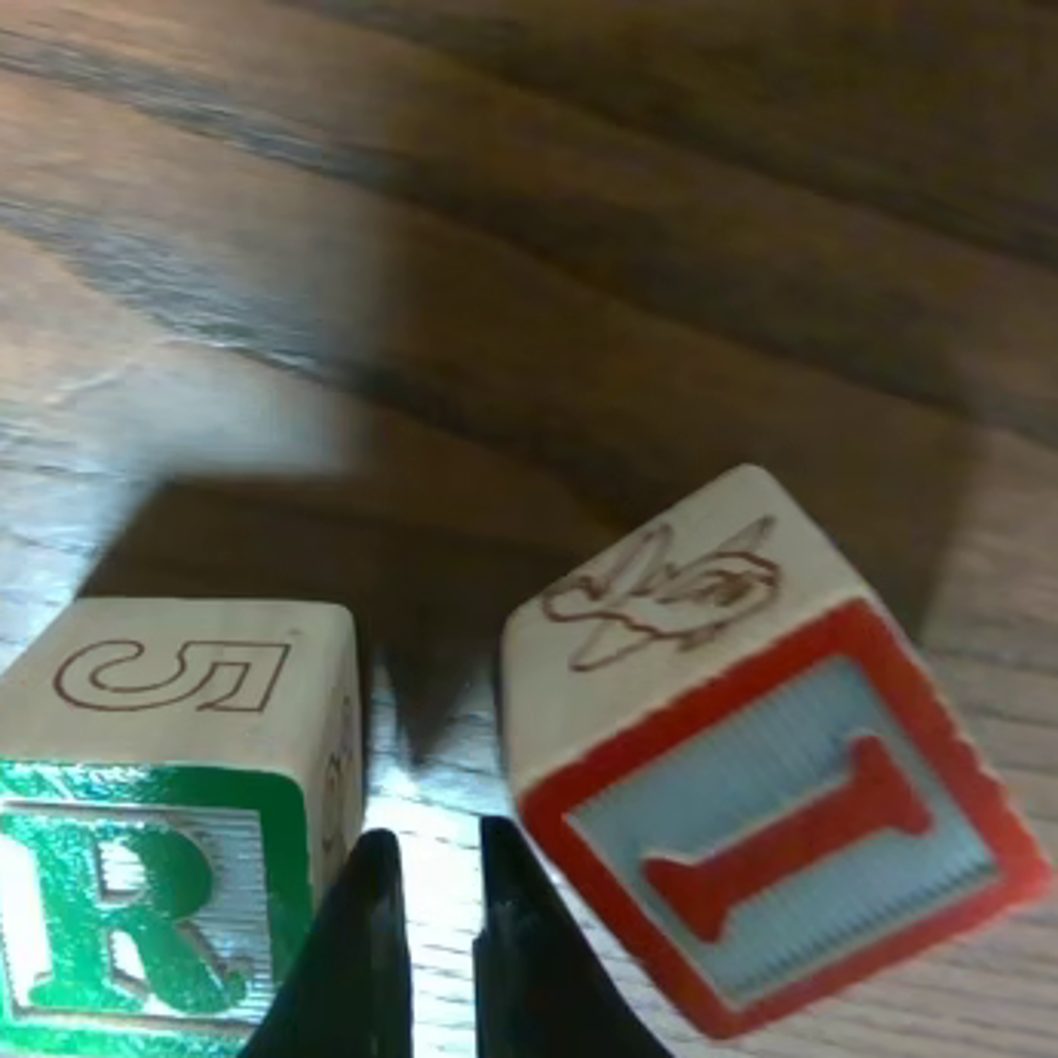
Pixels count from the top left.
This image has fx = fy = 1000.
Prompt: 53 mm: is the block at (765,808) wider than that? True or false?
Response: False

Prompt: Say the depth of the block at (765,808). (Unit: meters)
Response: Measured from the camera, the block at (765,808) is 0.070 m away.

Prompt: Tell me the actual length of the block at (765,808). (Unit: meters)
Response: The longest measurement of the block at (765,808) is around 0.040 m.

